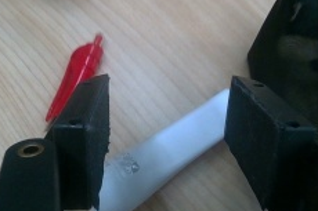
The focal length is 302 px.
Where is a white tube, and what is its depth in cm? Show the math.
Position in the image: (171, 149)
Edge pixels: (149, 139), (175, 174)
Size in the image = √((175 - 149)² + (174 - 139)²) = 44 px
True size ≈ 2.0 cm
Depth = focal length · true size / size in the image = 302 · 2.0 / 44 = 13.7 cm
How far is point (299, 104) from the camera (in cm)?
10.1
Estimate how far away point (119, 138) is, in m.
0.156
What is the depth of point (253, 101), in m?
0.085
